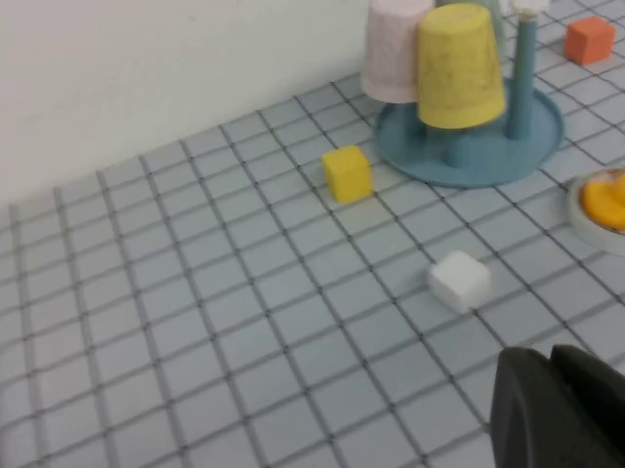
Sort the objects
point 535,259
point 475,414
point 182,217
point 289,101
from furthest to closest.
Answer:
point 289,101
point 182,217
point 535,259
point 475,414

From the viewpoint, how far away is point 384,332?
20.62 inches

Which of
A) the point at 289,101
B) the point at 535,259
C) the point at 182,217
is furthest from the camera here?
the point at 289,101

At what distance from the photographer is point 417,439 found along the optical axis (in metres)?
0.45

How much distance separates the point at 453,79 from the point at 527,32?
83mm

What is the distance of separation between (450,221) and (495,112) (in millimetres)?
118

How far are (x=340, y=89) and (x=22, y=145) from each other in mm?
406

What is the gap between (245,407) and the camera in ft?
1.60

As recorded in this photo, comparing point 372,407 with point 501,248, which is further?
point 501,248

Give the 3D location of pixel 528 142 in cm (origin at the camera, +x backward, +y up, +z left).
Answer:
(-64.6, 10.5, -23.1)

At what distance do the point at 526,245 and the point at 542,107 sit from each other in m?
0.19

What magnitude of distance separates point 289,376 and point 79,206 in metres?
0.36

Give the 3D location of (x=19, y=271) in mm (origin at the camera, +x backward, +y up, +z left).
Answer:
(-641, -34, 316)

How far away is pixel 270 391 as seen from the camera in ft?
1.63

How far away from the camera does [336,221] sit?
2.081 feet

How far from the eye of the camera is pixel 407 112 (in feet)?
2.34

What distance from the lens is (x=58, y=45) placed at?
625 mm

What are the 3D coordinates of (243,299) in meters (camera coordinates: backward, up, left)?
(-0.573, -0.058, 0.069)

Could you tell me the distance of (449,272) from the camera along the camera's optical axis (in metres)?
0.53

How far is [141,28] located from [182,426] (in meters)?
0.42

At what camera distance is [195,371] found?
1.707 ft

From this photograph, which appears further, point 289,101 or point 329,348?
point 289,101
